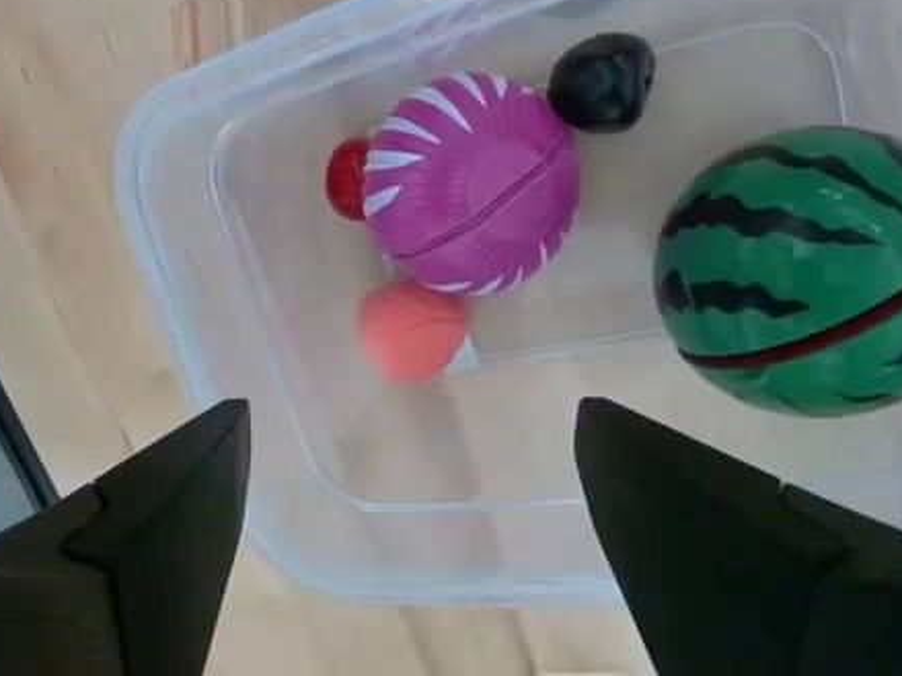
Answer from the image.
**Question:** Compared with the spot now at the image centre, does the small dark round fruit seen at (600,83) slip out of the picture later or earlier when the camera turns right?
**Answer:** Later.

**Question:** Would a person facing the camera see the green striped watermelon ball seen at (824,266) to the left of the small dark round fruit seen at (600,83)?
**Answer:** Yes.

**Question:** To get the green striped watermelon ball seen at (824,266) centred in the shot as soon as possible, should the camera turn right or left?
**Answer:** Right.

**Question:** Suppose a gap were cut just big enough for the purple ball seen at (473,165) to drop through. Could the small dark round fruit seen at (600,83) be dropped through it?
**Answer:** Yes.

